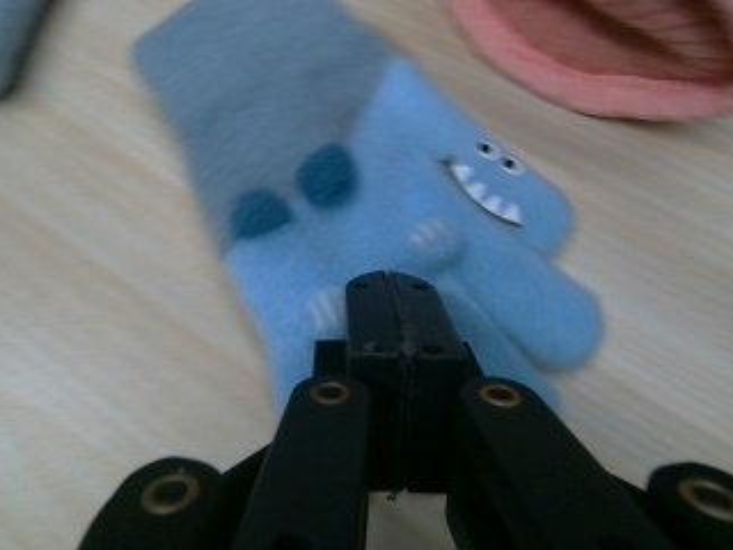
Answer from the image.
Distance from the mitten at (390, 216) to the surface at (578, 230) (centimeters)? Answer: ~5.1 cm
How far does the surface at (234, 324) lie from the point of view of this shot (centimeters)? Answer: ~11.6 cm
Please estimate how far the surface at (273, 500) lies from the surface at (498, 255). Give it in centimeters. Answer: ~6.8 cm
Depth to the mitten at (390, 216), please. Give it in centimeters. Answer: ~10.7 cm
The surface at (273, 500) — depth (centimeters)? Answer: ~5.1 cm
